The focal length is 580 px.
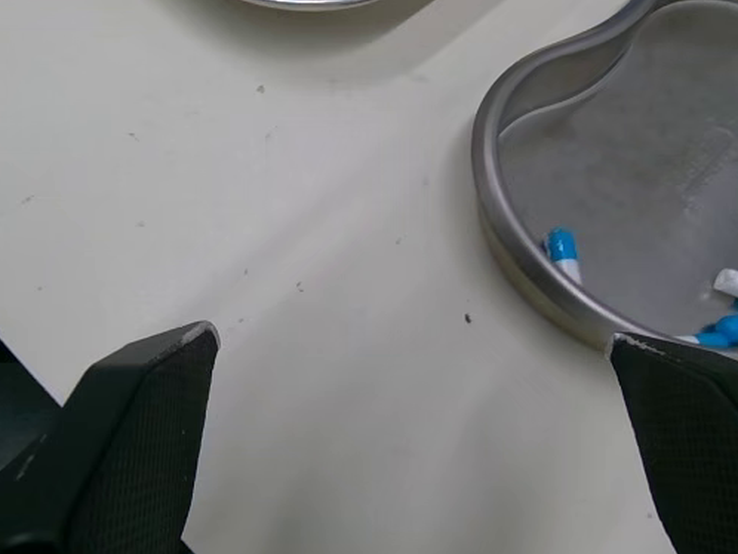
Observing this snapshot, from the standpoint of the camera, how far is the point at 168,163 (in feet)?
0.554

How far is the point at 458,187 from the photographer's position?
0.175m

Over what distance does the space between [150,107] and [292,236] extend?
0.060 m

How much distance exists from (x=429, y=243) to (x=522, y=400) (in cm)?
5.1

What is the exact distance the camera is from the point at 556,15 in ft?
0.688

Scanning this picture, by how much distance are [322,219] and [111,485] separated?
0.114 m

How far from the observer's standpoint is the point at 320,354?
15.1 cm

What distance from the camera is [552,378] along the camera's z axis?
0.505ft

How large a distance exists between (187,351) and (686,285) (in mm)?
148

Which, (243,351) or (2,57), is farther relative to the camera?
(2,57)

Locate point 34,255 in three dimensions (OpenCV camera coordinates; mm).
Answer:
(-89, -6, 154)

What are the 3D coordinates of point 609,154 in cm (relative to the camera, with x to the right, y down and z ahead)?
(7.8, -3.9, 18.7)

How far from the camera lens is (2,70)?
0.176 meters

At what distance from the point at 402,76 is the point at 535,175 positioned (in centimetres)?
5.4

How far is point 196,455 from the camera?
0.090 metres

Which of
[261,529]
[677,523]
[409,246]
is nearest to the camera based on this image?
[677,523]

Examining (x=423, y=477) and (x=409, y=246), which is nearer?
(x=423, y=477)

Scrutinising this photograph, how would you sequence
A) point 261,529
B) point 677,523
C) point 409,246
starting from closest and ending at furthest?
point 677,523
point 261,529
point 409,246

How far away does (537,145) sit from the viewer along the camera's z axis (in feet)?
0.604

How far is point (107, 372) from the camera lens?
0.240 ft

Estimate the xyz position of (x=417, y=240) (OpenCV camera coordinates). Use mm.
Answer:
(14, -10, 167)

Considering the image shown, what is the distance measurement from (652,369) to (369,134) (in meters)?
0.117
